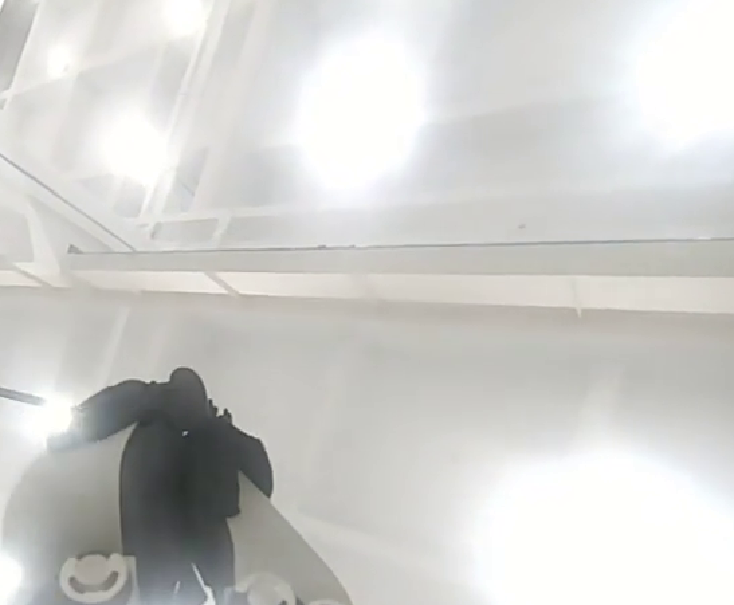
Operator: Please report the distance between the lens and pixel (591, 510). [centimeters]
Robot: 419.2 cm.
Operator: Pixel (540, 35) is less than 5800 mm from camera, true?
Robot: Yes.
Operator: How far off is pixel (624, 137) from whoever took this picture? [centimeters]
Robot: 432.1 cm.
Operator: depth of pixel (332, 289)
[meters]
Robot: 4.901 m.
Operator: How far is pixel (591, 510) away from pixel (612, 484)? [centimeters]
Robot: 20.2 cm.
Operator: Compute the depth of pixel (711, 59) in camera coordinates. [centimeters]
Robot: 427.5 cm.
